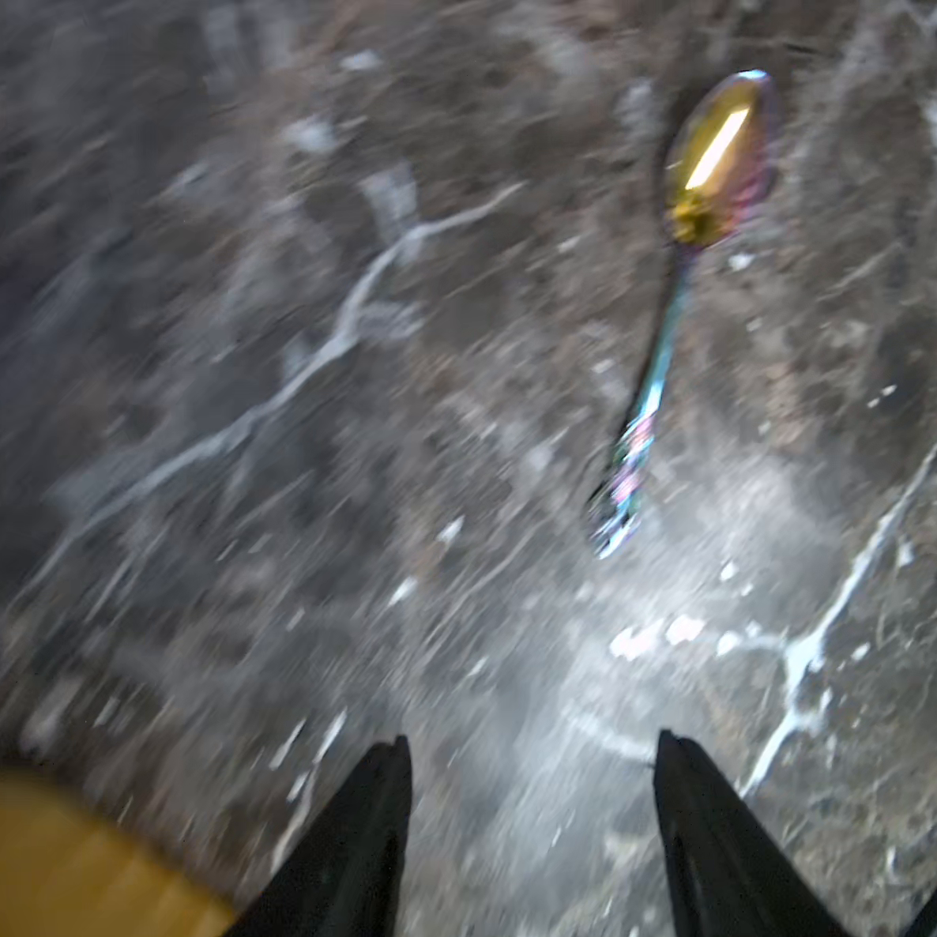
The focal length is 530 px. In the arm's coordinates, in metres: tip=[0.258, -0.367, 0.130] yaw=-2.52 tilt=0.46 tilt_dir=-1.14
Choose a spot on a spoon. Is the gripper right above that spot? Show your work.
Spoon: pixel (719, 172)
Where the gripper would land: (499, 595)
Error right in the image ≈ 0.081 m
Error up in the image ≈ 0.147 m
Image right, in the arm's axes = (cos(yaw), sin(yaw)) = (cos(-2.52), sin(-2.52)) = (-0.813, -0.582)
Image up, in the arm's axes = (-sin(yaw), cos(yaw)) = (0.582, -0.813)
Move = error right · image right + error up · image up = 0.081 · (-0.813, -0.582) + 0.147 · (0.582, -0.813) = (0.020, -0.167) m
Target = tip + move = (0.258, -0.367) + (0.020, -0.167) = (0.278, -0.534) m
Distance to move = √(0.020² + (-0.167)²) = 0.168 m
Lined up (within 0.02 m)? 0.168 ≥ 0.02, so no
